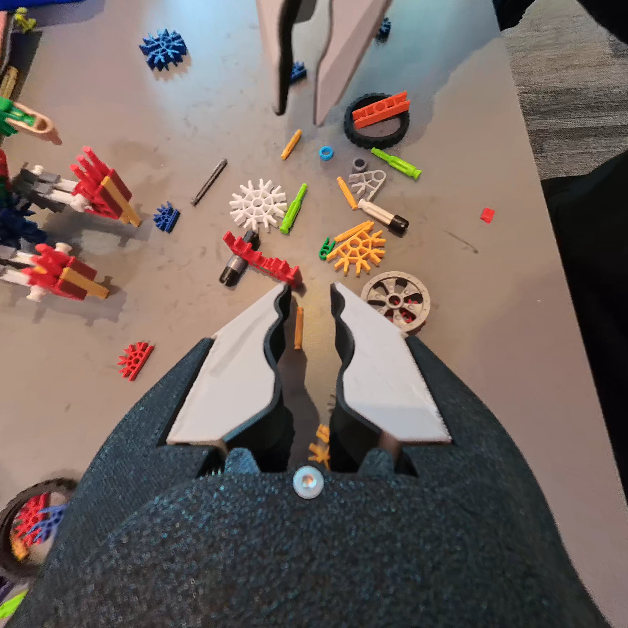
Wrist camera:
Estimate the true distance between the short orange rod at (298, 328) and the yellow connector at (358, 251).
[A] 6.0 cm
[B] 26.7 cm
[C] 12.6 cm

A

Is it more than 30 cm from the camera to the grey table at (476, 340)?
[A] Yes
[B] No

B

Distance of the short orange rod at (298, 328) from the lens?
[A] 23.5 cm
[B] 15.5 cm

B

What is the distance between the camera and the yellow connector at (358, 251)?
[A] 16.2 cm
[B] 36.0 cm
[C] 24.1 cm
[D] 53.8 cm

A

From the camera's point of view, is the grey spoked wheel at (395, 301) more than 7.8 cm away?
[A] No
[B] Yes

B

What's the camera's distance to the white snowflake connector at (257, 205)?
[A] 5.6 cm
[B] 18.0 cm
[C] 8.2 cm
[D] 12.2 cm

B

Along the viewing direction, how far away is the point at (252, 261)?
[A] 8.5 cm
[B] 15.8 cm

B

